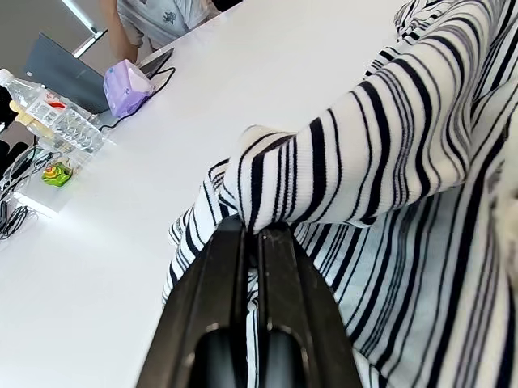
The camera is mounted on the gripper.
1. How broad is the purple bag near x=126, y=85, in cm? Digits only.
11.9
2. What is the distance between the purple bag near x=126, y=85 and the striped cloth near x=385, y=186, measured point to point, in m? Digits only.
0.689
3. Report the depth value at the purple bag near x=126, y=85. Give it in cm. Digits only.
59.2
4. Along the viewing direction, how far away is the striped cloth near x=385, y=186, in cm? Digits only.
8.7
